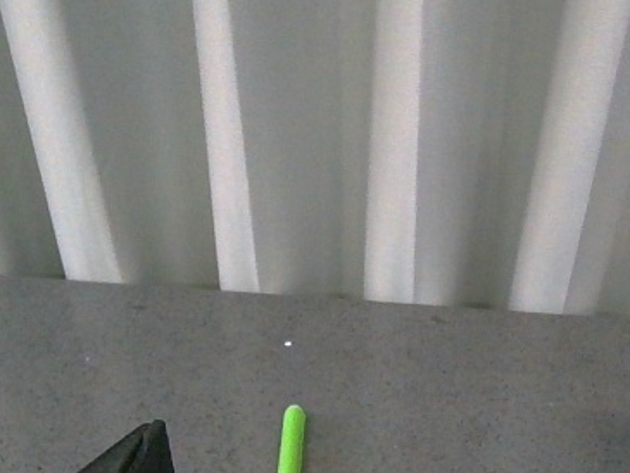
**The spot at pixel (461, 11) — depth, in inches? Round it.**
22 inches.

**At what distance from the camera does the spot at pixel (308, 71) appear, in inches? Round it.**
24 inches.

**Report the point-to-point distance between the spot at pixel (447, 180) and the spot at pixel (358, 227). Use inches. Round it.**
4 inches.

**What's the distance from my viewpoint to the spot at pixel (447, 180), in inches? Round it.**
24 inches.

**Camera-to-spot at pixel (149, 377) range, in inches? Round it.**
22 inches.

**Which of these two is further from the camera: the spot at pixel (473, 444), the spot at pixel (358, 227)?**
The spot at pixel (358, 227).

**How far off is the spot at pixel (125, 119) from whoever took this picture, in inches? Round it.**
26 inches.

